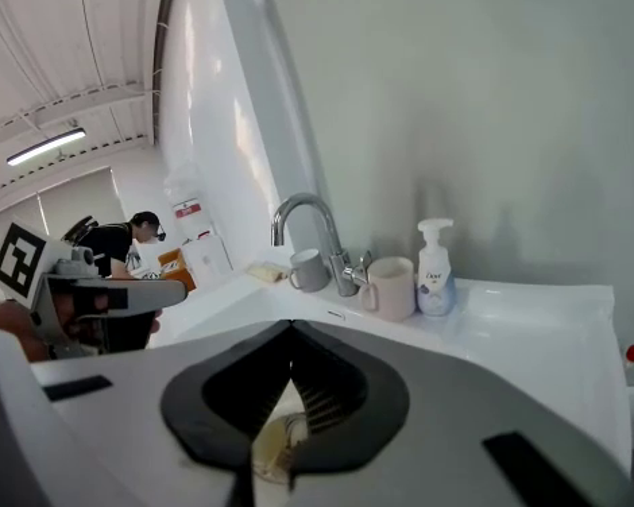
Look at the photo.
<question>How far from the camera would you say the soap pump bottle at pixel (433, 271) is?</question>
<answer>0.314 metres.</answer>
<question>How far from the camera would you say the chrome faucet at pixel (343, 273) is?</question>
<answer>0.462 metres.</answer>
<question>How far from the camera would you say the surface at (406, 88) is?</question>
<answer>0.363 metres.</answer>
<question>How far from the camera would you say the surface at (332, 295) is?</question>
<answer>0.509 metres.</answer>
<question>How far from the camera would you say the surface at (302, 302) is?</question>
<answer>0.558 metres.</answer>
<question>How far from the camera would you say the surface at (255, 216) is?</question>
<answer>0.833 metres.</answer>
